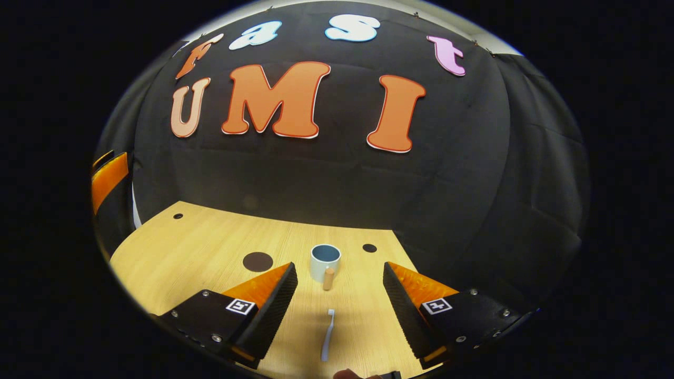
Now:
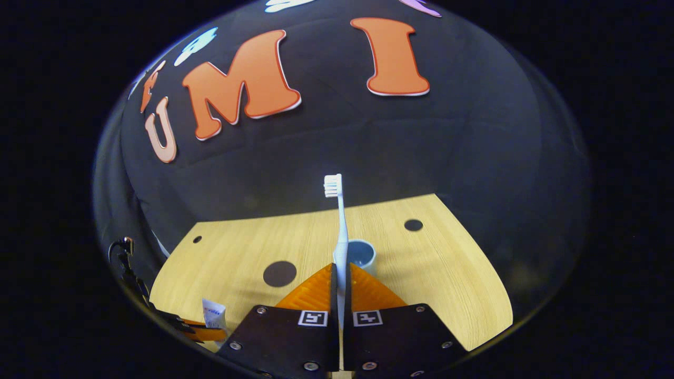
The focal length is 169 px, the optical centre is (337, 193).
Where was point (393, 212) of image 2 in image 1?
[356, 236]
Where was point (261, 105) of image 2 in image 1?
[287, 127]
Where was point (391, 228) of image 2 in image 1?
[352, 247]
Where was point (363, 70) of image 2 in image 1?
[369, 123]
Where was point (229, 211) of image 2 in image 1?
[218, 201]
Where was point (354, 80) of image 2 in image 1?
[360, 130]
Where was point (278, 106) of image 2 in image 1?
[299, 132]
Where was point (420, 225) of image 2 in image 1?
[374, 249]
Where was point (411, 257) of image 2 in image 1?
[362, 268]
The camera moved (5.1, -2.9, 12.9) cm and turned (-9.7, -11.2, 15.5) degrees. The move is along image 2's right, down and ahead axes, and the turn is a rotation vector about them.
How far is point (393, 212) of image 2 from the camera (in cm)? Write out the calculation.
In image 1: (356, 236)
Lens distortion: too large to triangulate
Estimated depth ~ 50.4 cm
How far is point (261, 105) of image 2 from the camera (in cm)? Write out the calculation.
In image 1: (287, 127)
Lens distortion: too large to triangulate
Estimated depth ~ 32.3 cm
